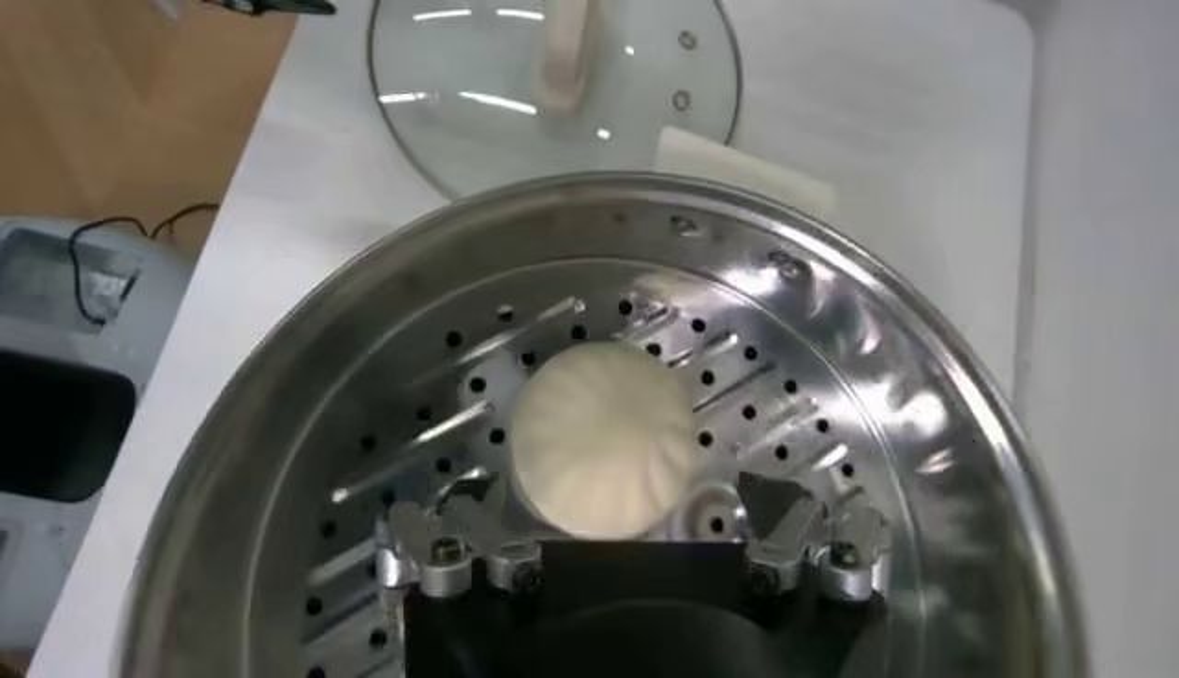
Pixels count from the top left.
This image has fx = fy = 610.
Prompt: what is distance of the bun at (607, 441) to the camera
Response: I'd estimate 22 centimetres.

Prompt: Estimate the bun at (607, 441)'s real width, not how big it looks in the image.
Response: roughly 7 centimetres

